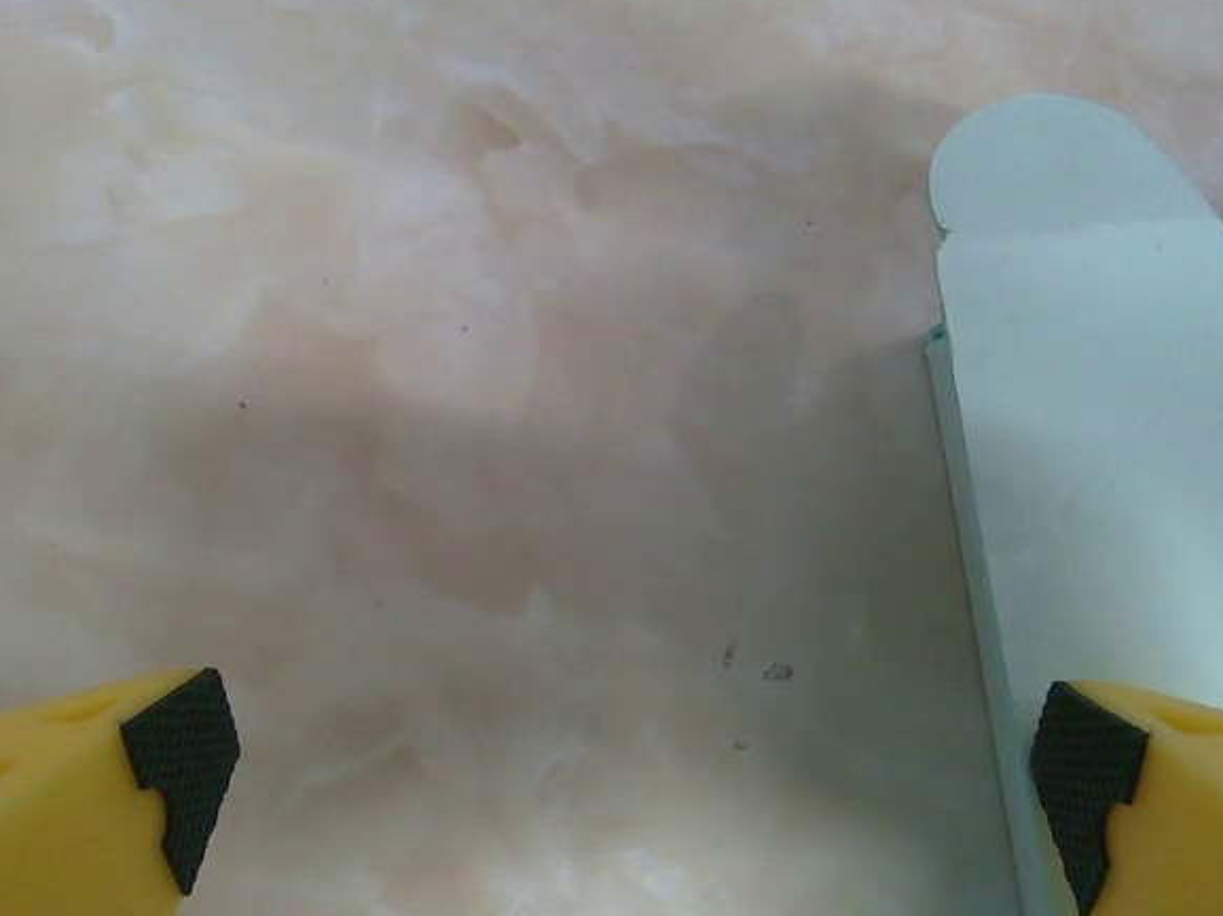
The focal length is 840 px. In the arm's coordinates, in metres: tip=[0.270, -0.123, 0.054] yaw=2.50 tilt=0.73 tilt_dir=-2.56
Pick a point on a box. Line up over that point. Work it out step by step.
Box: at (1107, 472)
Going straight down, the gripper lands at: (553, 684)
Gap right in the picture ≈ 0.056 m
Gap up in the picture ≈ 0.028 m
Picture right, in the arm's axes = (cos(yaw), sin(yaw)) = (cos(2.50), sin(2.50)) = (-0.801, 0.598)
Picture up, in the arm's axes = (-sin(yaw), cos(yaw)) = (-0.598, -0.801)
Move = gap right * picture right + gap up * picture up = 0.056 * (-0.801, 0.598) + 0.028 * (-0.598, -0.801) = (-0.062, 0.011) m
Goal = tip + move = (0.270, -0.123) + (-0.062, 0.011) = (0.208, -0.112) m
Length of the move = sqrt((-0.062)^2 + 0.011^2) = 0.063 m
Lined up to begin with (within 0.02 m)? 0.063 >= 0.02, so no
